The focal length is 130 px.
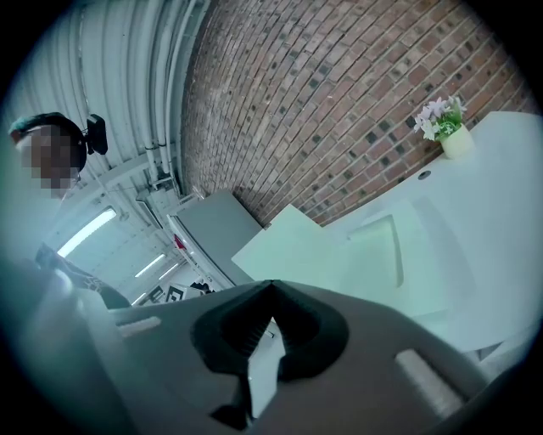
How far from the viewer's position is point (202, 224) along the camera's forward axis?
0.873 metres

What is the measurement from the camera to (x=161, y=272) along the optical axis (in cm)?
362.2

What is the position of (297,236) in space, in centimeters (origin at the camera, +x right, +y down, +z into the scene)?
(8.6, 6.4, 41.8)

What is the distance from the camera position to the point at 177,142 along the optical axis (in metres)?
1.390

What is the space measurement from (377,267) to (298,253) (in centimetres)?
22.4

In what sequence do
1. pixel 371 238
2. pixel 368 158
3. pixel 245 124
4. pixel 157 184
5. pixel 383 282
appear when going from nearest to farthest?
pixel 383 282
pixel 371 238
pixel 368 158
pixel 245 124
pixel 157 184

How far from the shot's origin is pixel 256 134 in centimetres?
72.7

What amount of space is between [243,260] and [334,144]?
0.617 meters

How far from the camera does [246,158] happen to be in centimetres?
88.4

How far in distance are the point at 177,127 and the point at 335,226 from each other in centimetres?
198.7

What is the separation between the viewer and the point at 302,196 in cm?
79.0

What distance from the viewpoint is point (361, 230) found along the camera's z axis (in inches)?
15.32

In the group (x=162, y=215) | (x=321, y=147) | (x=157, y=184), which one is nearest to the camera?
(x=321, y=147)

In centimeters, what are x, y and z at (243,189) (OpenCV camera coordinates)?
(-24.2, -24.2, 109.9)

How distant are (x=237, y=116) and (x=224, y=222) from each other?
77.2 cm

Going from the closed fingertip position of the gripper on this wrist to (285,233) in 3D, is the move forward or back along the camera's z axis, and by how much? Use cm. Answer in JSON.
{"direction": "forward", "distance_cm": 30.3}

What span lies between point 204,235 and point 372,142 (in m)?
1.104

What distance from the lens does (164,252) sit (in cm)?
349.8

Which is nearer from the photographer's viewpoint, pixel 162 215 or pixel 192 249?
pixel 192 249

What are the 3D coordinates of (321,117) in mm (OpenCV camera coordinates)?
(233, -460, 481)

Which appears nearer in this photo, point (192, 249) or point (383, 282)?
point (383, 282)

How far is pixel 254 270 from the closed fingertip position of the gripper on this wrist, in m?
0.217

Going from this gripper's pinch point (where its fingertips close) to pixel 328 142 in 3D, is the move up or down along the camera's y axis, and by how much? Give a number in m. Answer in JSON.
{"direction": "up", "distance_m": 0.410}

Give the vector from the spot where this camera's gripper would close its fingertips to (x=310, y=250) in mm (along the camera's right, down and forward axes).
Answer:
(136, 54, 293)

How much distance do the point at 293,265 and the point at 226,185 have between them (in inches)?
44.14

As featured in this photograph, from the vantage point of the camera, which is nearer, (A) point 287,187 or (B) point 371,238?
(B) point 371,238

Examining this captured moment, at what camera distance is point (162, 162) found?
1.323 metres
